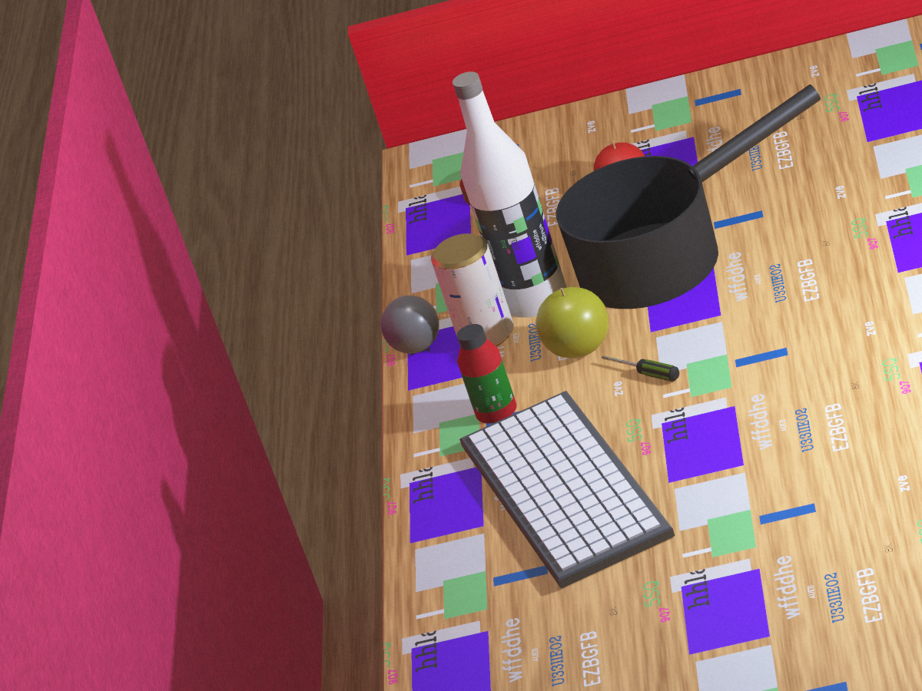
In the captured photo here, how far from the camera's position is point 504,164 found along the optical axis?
12.253 feet

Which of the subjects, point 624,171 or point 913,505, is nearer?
point 913,505

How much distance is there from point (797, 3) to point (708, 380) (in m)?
0.784

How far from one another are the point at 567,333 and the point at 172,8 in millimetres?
2703

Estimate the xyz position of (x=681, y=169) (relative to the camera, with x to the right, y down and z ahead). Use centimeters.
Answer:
(25.2, -20.2, 384.6)

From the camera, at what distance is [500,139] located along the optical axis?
373.5 cm

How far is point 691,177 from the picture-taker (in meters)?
3.834

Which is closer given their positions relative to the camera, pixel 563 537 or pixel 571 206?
pixel 563 537

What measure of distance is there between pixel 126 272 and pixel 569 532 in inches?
30.09

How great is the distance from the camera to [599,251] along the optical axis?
3.758m

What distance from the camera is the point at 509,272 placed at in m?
3.808

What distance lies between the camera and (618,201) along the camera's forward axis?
3.900 m

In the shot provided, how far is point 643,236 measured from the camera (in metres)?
3.736

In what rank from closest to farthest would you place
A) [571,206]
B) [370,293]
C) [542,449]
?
1. [542,449]
2. [571,206]
3. [370,293]

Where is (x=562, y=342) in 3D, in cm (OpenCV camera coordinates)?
(11.2, -0.3, 370.8)

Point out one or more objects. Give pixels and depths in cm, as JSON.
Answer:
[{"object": "can", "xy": [472, 285], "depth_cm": 375.7}, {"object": "screwdriver", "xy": [651, 368], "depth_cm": 366.5}]

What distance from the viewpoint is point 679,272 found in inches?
148.66

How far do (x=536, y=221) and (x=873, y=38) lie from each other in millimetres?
596
